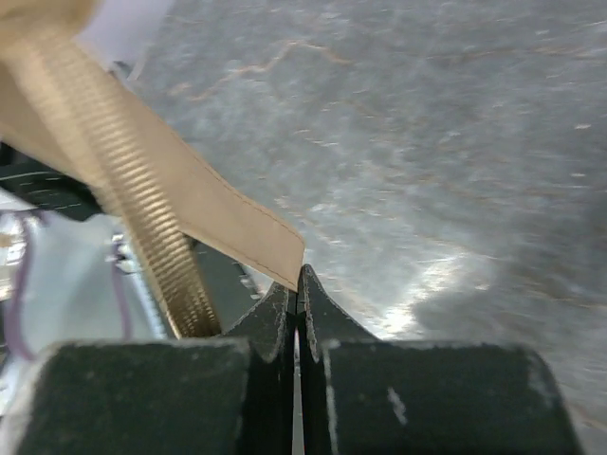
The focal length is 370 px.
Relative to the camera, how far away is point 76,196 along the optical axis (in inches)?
12.64

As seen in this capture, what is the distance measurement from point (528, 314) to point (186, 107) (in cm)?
39.6

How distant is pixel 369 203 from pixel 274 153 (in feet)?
0.357

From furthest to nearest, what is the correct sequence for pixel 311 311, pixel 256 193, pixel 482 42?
pixel 256 193 > pixel 482 42 > pixel 311 311

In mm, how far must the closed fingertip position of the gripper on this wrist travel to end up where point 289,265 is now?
17

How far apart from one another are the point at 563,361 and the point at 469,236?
0.247 feet

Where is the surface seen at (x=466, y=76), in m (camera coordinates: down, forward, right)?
(-0.096, 0.231, 0.103)

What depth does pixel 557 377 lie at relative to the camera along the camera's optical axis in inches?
6.90

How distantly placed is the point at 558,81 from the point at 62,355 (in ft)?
0.815

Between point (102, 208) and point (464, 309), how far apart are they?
12.86 inches

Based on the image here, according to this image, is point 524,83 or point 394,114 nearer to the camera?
point 524,83

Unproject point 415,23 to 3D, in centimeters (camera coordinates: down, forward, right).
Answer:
(-14.6, 26.2, 8.1)

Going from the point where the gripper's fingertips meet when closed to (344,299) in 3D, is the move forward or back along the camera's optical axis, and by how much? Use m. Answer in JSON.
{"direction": "forward", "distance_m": 0.105}

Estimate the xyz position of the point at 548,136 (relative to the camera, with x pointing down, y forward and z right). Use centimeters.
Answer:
(-4.9, 19.7, 13.2)

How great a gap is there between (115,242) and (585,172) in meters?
0.474

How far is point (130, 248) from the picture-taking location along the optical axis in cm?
44.3

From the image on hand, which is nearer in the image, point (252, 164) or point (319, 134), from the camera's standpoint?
point (319, 134)

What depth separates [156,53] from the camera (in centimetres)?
51.1

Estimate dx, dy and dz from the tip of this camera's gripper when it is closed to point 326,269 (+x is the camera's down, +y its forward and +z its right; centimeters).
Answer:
(1.2, 11.8, 2.0)

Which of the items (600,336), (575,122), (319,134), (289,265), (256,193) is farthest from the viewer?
(256,193)

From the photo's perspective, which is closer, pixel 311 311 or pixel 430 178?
pixel 311 311

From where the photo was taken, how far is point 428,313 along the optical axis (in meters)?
0.218

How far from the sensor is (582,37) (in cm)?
19.6

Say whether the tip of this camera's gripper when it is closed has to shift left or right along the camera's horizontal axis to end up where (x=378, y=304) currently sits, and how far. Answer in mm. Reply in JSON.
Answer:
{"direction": "right", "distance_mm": 51}

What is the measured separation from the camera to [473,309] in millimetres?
203

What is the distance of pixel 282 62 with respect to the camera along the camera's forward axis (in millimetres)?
343

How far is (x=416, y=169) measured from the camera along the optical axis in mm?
240
